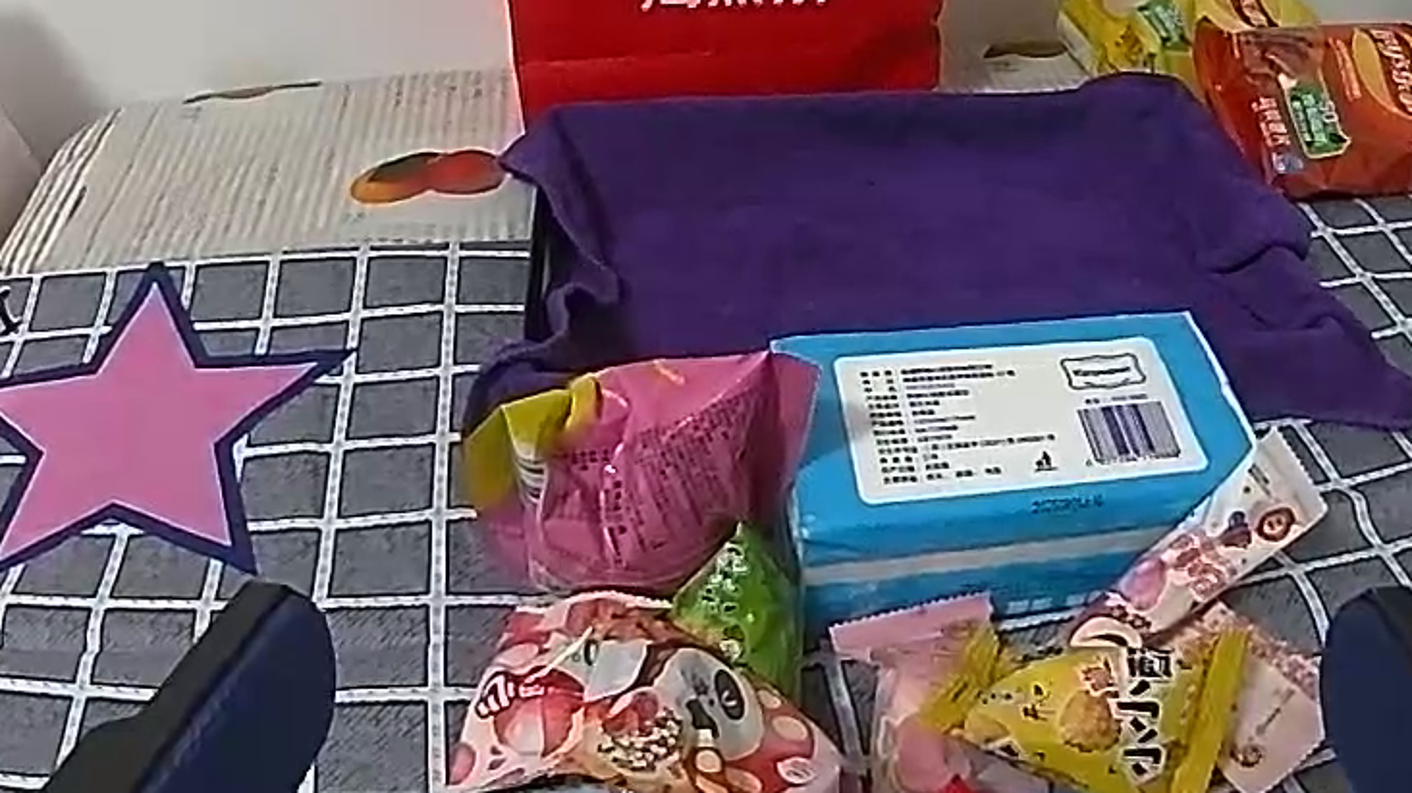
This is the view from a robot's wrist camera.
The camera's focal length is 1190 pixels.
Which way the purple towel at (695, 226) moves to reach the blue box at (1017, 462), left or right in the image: right.
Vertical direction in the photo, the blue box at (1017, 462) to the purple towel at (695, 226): up.
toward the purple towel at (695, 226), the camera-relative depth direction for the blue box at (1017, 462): farther
